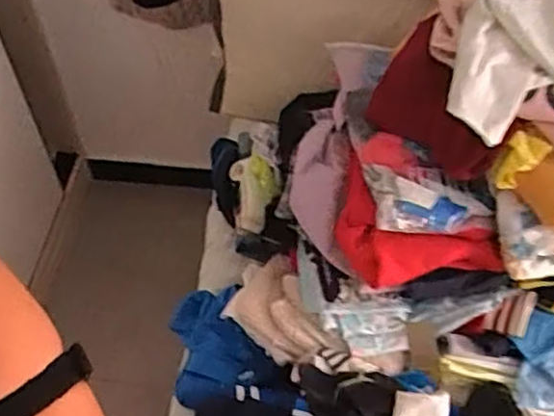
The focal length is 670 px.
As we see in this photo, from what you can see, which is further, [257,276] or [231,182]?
[231,182]

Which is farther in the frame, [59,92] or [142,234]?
[142,234]

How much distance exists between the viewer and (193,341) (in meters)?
1.03

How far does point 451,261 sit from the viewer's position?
0.86 metres

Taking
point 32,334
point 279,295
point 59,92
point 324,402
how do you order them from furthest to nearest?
1. point 59,92
2. point 279,295
3. point 324,402
4. point 32,334

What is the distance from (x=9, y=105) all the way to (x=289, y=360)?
93.8 cm

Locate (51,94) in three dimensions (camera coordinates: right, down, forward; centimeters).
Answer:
(-51.2, -24.9, 158.4)

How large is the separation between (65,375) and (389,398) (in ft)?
1.68

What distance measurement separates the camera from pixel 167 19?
149.3cm

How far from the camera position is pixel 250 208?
108.3 centimetres

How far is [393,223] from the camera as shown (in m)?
0.86

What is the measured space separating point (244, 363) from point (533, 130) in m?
0.50

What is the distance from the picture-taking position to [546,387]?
0.85 m

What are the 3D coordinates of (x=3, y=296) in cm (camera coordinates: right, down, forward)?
(-16.2, 5.3, 39.6)

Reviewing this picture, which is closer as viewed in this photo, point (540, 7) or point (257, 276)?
point (540, 7)

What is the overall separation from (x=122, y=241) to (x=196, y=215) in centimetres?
24.4

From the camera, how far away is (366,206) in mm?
893

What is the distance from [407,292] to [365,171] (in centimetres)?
17.1

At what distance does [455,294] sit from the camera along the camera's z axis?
893mm

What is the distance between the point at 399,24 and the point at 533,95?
42.9cm

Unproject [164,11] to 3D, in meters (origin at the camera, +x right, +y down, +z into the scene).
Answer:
(-0.237, -0.405, 1.488)

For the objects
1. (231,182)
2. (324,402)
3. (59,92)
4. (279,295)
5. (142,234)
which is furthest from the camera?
(142,234)

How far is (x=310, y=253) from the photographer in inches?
38.40
